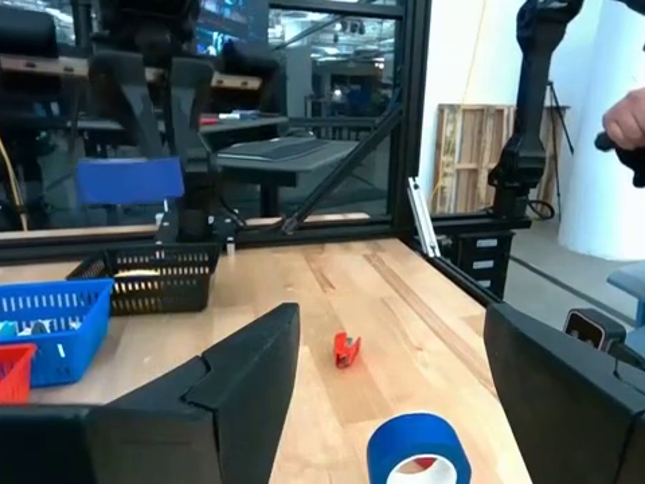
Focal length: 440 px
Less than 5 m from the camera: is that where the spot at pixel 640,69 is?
Yes.
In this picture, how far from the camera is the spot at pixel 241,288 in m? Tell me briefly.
Around 0.60 m.
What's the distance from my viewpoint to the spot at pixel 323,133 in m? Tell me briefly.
Somewhere near 3.64 m.
